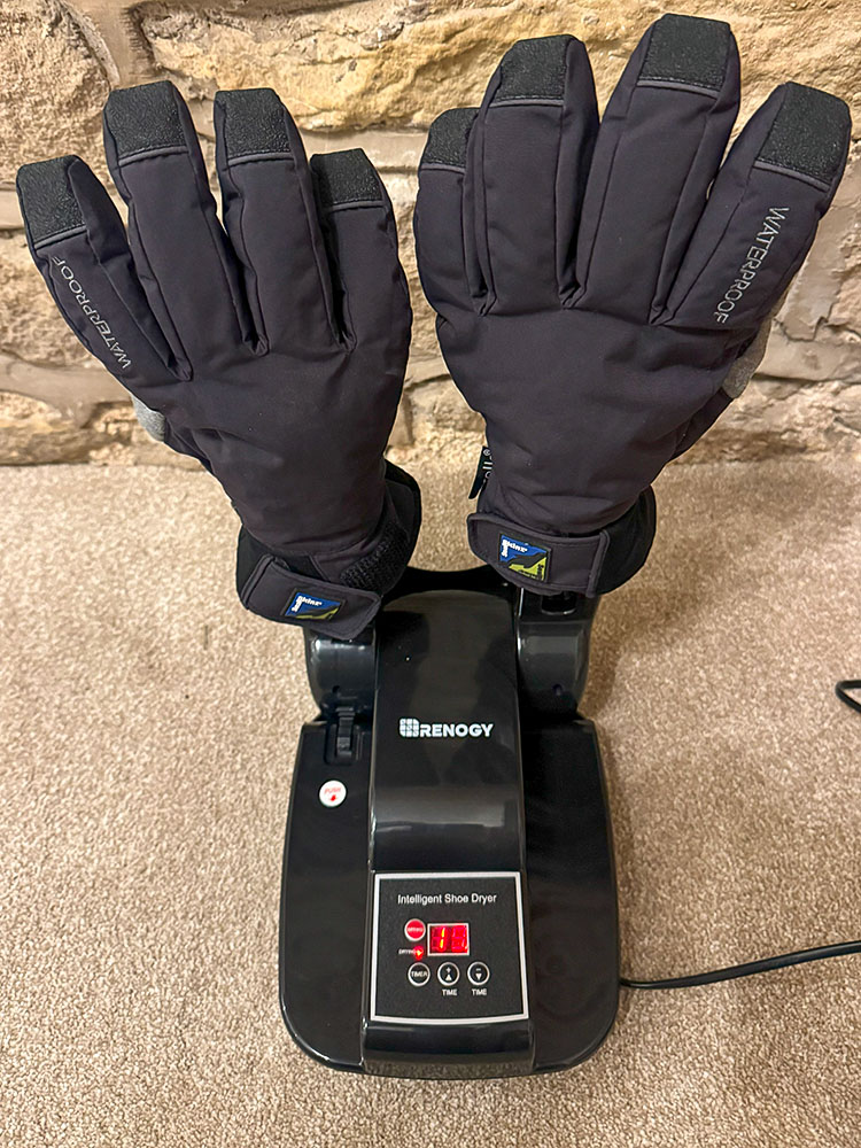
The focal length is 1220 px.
Operator: would the glossy black plastic housing at x=452, y=822 be more than 400 millimetres across
A) Yes
B) No
Robot: B
Operator: Check whether the width of the black glove at x=609, y=278 is under 300 millimetres.
A) Yes
B) No
Robot: A
Operator: Hey, how wide's the control panel at x=448, y=948?
A) 9 millimetres
B) 38 millimetres
C) 18 millimetres
D) 78 millimetres
Robot: D
